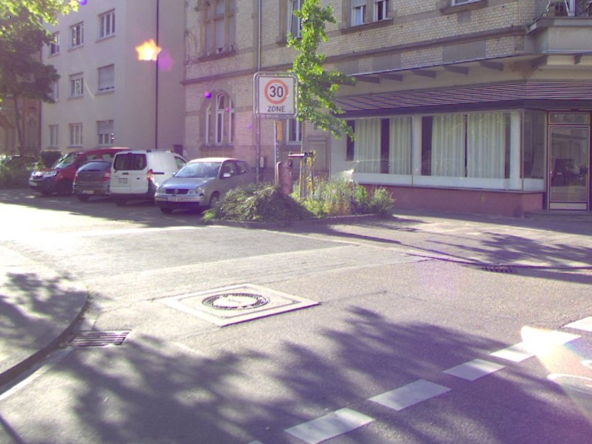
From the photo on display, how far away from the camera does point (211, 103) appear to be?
25600mm

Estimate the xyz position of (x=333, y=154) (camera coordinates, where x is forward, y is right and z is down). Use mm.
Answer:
(20257, 1202, -2137)

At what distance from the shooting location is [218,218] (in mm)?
13903

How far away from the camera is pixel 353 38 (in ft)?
63.1

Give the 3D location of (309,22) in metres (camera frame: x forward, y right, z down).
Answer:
(14.71, 0.33, -4.64)

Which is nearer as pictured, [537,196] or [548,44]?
[548,44]

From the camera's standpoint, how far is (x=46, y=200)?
22.4 metres

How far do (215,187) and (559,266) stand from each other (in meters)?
9.77

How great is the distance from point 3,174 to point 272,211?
20.4 metres

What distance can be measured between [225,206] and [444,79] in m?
7.21

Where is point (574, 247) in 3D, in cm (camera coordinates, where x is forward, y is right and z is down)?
(1067, 469, 40)

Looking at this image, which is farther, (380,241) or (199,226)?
(199,226)

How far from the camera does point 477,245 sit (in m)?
10.7

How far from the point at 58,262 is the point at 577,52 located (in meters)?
12.1

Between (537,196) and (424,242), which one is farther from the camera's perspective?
(537,196)

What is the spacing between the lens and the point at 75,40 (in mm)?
36641

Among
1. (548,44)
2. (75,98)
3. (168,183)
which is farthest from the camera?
(75,98)

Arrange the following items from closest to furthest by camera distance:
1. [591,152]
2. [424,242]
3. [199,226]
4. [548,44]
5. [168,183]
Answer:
[424,242] → [199,226] → [548,44] → [168,183] → [591,152]

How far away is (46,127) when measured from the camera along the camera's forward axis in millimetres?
40367

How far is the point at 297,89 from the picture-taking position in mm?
15279

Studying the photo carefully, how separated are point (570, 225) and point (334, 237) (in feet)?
18.6

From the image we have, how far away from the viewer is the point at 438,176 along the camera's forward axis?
17.4 meters

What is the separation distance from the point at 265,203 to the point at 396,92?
6.83 meters
